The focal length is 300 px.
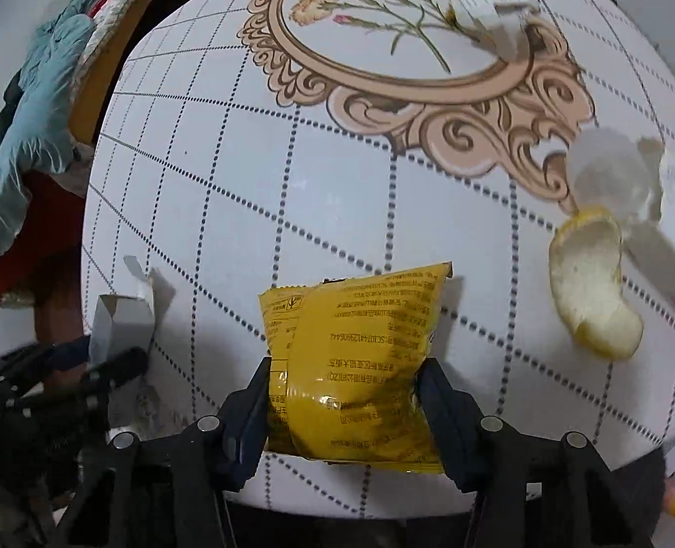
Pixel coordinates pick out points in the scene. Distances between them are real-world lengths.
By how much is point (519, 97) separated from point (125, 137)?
1.080 ft

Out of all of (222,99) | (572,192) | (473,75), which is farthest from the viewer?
(222,99)

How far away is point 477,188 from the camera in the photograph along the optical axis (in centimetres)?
12.3

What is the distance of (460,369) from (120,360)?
171mm

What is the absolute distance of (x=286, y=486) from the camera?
0.139 m

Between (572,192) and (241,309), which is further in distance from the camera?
(241,309)

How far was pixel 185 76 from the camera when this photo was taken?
20.7 cm

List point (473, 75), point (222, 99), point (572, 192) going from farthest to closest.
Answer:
point (222, 99)
point (473, 75)
point (572, 192)

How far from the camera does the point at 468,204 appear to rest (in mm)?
124

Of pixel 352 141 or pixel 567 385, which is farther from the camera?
pixel 352 141

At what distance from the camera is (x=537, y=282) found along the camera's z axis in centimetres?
11.0

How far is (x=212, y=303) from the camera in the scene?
16.4 centimetres

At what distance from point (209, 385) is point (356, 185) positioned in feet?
0.455

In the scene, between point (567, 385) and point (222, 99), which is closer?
point (567, 385)

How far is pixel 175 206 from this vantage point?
0.603ft

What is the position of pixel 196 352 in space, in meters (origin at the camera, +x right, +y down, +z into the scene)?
(-0.085, 0.046, 0.165)

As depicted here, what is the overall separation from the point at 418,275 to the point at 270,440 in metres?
0.076

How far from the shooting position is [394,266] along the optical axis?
132 millimetres

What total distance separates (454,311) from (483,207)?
48 mm

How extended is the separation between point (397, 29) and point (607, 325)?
19.7 cm

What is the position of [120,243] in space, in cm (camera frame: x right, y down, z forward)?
(-18.0, -2.7, 20.6)

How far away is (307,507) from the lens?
0.134 m

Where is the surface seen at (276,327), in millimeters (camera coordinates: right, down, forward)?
(-21, 18, 101)
